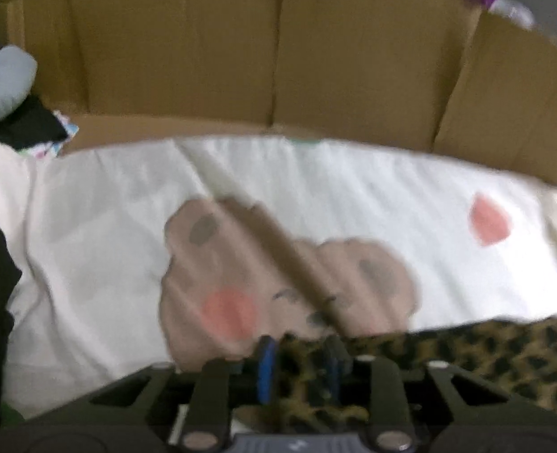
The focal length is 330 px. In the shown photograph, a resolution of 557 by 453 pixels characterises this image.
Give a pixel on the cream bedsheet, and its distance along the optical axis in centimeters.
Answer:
[345, 201], 29.7 centimeters

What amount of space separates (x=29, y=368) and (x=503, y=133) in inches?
21.16

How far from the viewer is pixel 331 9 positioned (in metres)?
0.302

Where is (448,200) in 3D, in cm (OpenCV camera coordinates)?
(17.8, -3.2, 31.5)

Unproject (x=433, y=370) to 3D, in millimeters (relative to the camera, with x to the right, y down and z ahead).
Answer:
(45, 41, 81)

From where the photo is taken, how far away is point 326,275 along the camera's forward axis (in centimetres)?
23.2

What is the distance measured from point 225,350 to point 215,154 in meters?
0.200

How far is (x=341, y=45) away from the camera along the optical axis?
32.9 cm

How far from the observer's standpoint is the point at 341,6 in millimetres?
297

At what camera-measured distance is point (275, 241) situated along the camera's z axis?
0.246 m

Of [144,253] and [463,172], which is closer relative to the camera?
[144,253]

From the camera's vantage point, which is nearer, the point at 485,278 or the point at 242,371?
the point at 242,371

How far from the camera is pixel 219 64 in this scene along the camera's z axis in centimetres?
37.1

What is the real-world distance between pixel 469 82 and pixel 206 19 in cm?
31.4

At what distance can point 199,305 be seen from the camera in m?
0.211

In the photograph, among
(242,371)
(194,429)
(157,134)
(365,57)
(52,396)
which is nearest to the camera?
(194,429)

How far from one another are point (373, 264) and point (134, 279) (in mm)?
181

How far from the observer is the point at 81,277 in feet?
0.704
